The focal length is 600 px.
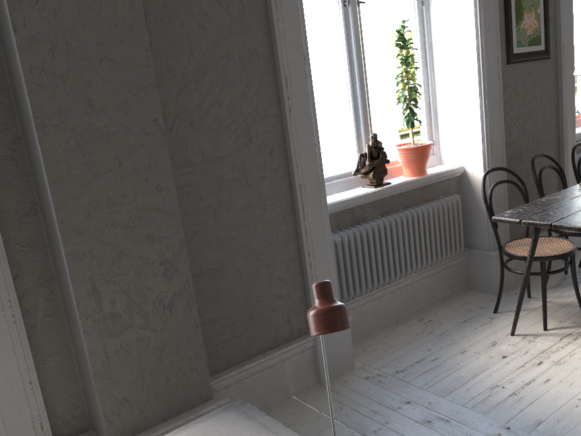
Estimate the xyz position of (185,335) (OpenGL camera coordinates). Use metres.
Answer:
(-0.44, -0.49, -2.53)

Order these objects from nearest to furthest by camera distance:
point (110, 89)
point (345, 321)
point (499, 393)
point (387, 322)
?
point (345, 321) < point (110, 89) < point (499, 393) < point (387, 322)

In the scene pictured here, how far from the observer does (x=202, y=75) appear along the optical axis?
8.78 ft

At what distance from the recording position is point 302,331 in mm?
3154

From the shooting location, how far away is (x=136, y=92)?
2.31 meters

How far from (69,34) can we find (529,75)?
3.16 m

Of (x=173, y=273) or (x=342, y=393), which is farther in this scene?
(x=342, y=393)

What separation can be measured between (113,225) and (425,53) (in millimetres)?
2616

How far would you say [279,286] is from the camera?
3.03 metres

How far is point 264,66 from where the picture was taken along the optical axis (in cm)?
285

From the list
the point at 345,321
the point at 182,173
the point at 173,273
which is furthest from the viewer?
the point at 182,173

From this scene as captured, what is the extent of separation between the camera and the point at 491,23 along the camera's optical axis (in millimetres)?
3764

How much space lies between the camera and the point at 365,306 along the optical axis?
366 cm

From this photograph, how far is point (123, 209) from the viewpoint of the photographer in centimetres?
233

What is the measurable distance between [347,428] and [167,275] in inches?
43.8

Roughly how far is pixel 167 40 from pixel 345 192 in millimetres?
1486

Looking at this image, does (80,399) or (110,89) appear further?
(80,399)

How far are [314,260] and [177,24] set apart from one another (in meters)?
1.32

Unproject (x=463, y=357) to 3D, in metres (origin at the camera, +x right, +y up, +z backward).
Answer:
(0.96, -0.78, -3.26)

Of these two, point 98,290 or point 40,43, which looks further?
point 98,290

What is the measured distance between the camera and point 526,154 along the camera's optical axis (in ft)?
13.7

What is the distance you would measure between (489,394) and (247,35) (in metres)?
2.07

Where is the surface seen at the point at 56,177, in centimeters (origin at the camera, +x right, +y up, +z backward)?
(-83, 14, -218)
